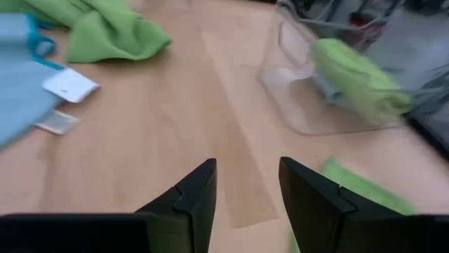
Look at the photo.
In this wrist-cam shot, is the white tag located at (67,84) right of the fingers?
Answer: No
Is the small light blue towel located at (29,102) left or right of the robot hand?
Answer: left
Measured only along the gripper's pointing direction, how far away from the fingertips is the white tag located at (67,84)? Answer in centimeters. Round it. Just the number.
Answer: 14
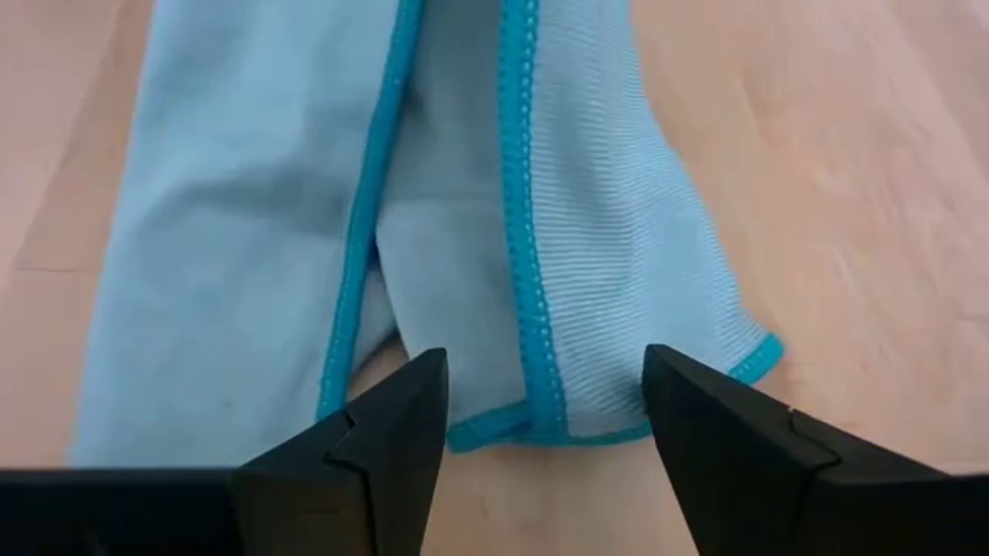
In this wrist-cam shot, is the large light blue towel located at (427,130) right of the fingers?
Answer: No
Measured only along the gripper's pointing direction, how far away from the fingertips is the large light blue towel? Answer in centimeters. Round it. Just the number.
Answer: 5
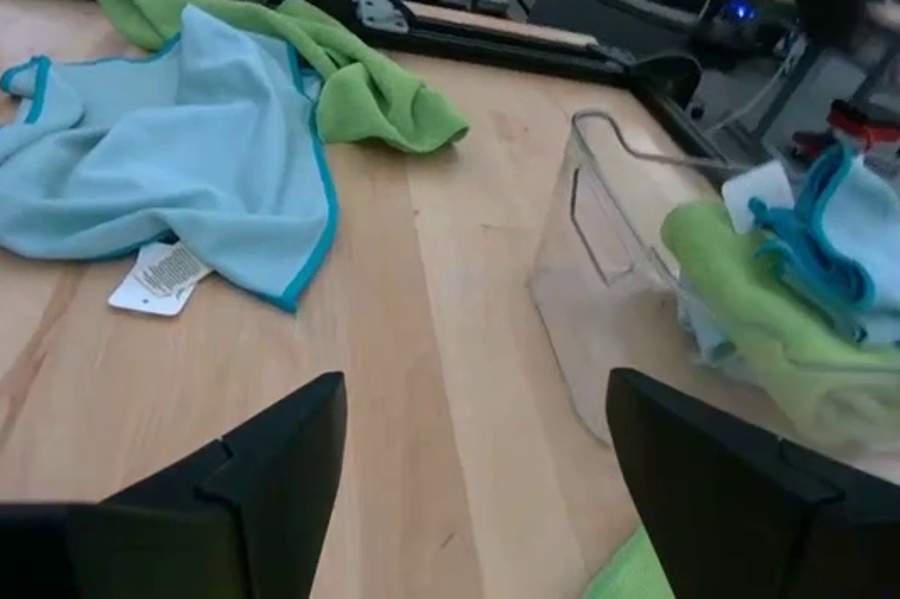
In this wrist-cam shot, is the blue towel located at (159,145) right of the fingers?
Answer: No
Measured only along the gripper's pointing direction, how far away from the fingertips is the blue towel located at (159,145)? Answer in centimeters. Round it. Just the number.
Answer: 27
